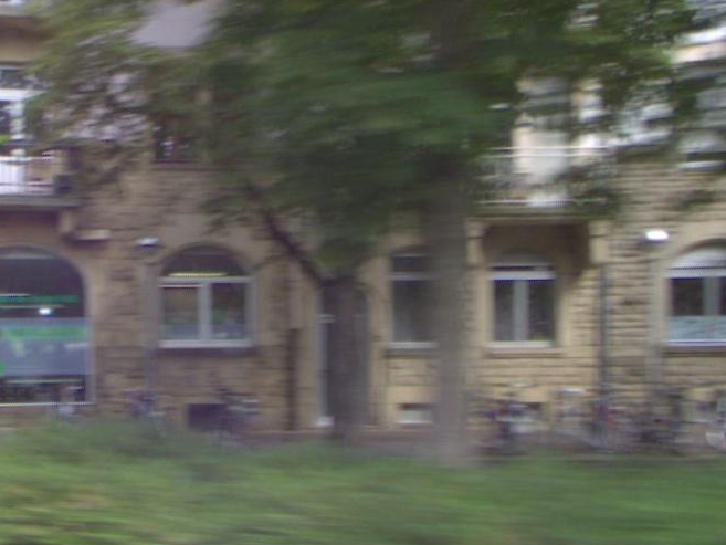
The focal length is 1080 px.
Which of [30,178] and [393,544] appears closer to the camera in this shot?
[393,544]

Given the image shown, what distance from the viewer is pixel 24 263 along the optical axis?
22.0 m

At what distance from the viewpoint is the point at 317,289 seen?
19660 mm

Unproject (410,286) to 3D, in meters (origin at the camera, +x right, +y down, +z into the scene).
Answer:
(0.95, 0.30, 23.94)

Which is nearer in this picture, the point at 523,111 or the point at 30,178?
the point at 523,111

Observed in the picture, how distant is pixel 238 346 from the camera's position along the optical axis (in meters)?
22.4

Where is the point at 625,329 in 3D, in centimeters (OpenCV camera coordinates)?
(519, 117, 2349)

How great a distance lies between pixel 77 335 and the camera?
21279mm

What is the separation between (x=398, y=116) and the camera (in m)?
7.02

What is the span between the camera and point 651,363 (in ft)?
76.6

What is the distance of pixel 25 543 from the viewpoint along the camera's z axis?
6.56 metres

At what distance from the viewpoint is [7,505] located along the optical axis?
6.81m

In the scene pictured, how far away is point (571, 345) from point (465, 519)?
59.0 ft

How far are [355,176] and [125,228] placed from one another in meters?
13.8

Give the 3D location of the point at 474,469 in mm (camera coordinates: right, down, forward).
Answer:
(786, 1382, 8122)

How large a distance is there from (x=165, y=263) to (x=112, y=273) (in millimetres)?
1122

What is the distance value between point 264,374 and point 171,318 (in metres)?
2.22

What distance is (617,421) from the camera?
1892 centimetres

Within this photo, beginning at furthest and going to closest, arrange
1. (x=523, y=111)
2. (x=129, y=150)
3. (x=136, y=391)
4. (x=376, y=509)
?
(x=129, y=150)
(x=136, y=391)
(x=523, y=111)
(x=376, y=509)

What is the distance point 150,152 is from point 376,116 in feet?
43.7

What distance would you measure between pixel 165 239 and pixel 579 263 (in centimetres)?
855

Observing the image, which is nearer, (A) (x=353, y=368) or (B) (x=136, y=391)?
(B) (x=136, y=391)

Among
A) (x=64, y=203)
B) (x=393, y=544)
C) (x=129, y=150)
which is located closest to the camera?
(x=393, y=544)
